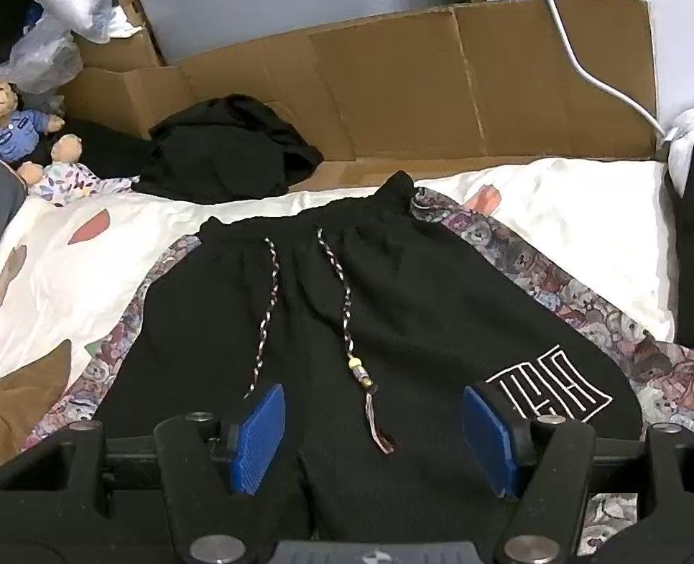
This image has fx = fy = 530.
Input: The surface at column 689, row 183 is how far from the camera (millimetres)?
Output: 448 mm.
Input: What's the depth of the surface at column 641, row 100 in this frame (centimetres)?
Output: 54.4 cm.
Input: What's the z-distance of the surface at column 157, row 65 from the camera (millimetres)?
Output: 884 mm.
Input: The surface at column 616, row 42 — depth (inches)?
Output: 19.9 in.
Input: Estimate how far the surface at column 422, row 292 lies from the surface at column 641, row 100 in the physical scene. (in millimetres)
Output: 363 mm.
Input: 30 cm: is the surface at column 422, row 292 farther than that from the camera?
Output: Yes.
